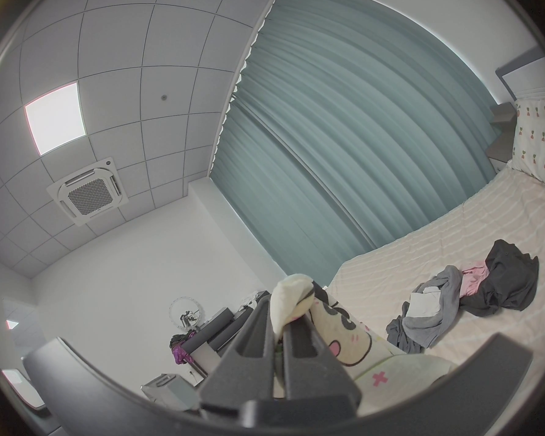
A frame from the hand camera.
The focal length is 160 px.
Q: Which of the spot at pixel (338, 162) or the spot at pixel (198, 185) is the shorter distance from the camera?
A: The spot at pixel (338, 162).
Q: Depth reading at the spot at pixel (227, 189), in metres?
A: 2.79 m.
Q: How far are the spot at pixel (418, 197) and the spot at pixel (335, 223) from each other, in metres?
A: 0.85 m.
Q: the depth at the spot at pixel (231, 263), in metres?
A: 2.70 m.
Q: Which one is closer to the lens, the spot at pixel (222, 266) or the spot at pixel (335, 223), in this image?
A: The spot at pixel (335, 223).
Q: For the log: distance between the spot at pixel (227, 189) and the spot at pixel (231, 263), in metres?
A: 1.33 m.
Q: Estimate the distance from the camera to the spot at pixel (418, 197). Measure in metres.
A: 1.00 m.
